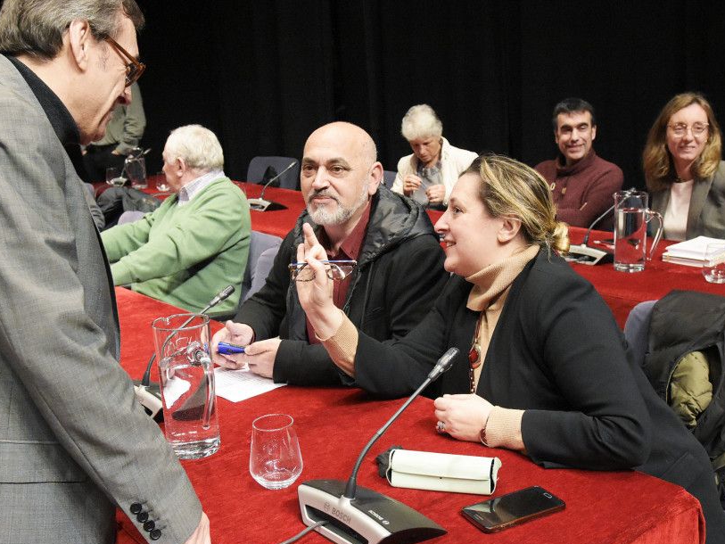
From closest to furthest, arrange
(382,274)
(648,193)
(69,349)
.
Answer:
(69,349) < (382,274) < (648,193)

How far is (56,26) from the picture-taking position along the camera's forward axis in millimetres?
1182

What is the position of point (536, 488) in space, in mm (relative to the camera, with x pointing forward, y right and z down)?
(1323, 271, 337)

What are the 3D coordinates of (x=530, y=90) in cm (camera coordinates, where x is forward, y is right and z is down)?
(592, 117, -127)

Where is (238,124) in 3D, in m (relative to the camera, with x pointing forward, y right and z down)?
(8.82, -1.31, -1.56)

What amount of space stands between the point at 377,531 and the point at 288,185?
4692 millimetres

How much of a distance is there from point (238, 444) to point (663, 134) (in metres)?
2.74

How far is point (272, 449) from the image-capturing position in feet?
4.44

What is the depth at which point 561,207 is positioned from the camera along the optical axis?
4288mm

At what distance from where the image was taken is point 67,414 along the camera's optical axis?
3.53 ft

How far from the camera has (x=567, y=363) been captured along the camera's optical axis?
152 cm

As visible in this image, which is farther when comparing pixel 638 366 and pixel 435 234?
pixel 435 234

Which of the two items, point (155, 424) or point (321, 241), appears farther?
point (321, 241)

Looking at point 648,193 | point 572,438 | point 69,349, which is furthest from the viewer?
point 648,193

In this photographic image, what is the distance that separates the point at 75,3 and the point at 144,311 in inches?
58.1

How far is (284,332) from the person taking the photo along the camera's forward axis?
2.35m

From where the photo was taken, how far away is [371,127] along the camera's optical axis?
704 cm

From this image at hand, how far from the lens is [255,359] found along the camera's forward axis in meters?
1.91

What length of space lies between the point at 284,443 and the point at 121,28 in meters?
0.69

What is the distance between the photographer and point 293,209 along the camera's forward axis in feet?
14.2

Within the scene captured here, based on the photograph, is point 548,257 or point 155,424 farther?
point 548,257

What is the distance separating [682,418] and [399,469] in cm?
72

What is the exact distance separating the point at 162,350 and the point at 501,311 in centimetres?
67
